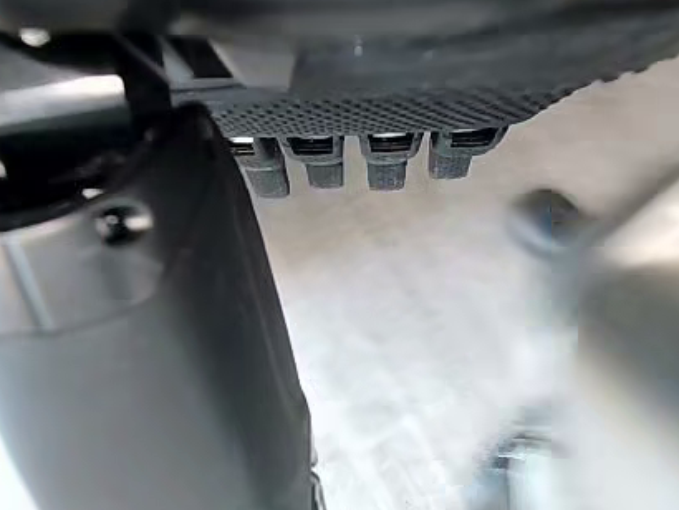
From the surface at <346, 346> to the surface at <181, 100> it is 60.0 cm.
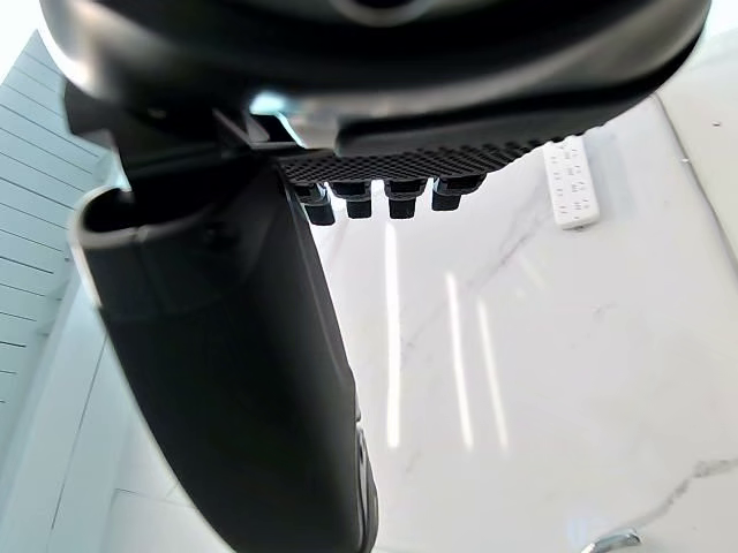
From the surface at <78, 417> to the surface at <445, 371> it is 128.8 cm.
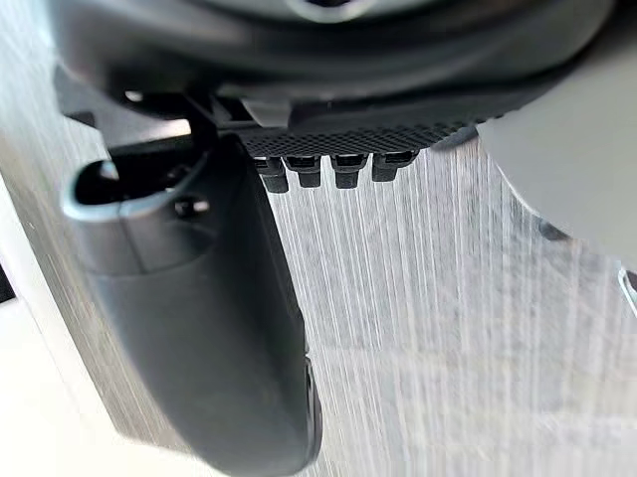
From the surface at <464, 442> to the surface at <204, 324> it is 98.4 cm.
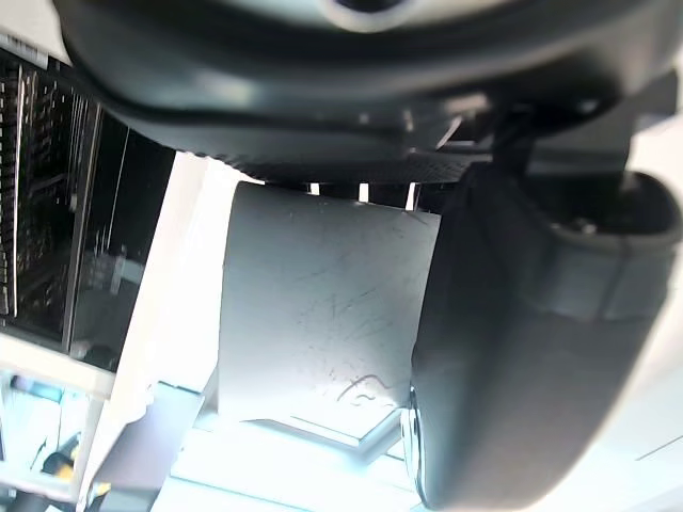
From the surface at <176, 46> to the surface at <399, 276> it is 6.4 cm.
